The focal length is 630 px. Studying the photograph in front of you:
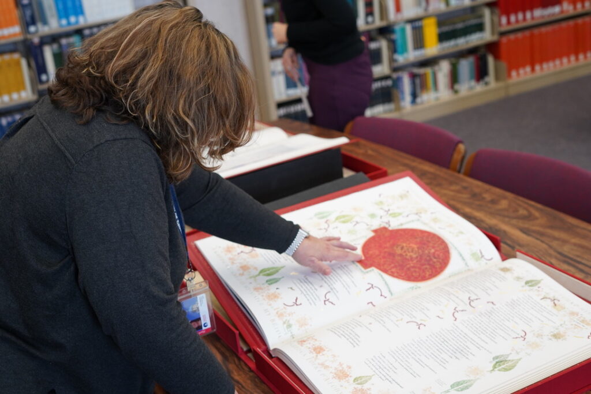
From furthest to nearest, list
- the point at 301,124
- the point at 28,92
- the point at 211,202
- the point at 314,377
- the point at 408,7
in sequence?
the point at 408,7, the point at 28,92, the point at 301,124, the point at 211,202, the point at 314,377

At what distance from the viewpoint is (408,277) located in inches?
48.0

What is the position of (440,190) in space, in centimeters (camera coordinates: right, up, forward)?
(38, 2, 167)

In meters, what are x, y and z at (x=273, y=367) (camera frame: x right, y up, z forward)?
(-0.03, -0.27, 1.01)

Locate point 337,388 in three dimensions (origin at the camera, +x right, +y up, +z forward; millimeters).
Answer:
(64, -287, 948)

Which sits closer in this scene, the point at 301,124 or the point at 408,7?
the point at 301,124

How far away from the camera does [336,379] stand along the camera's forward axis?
96cm

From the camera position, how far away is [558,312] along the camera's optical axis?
1.06 m

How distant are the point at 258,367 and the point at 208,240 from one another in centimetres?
42

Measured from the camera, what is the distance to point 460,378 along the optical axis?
939mm

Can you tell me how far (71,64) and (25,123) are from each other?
12 cm

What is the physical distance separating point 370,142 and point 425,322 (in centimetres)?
111

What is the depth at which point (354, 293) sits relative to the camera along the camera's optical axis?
118 cm

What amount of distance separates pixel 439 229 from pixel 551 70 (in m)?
4.73

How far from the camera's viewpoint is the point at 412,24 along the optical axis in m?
4.86

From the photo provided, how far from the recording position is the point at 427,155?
2084 mm

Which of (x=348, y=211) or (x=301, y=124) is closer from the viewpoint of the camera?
(x=348, y=211)

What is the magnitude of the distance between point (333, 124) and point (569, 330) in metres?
1.80

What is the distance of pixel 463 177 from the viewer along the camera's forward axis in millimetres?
1736

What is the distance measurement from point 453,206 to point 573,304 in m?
0.52

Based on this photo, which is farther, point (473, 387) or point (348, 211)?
point (348, 211)

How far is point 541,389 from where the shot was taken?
92 centimetres

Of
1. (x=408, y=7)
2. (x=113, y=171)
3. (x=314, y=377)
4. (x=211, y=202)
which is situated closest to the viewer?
(x=113, y=171)
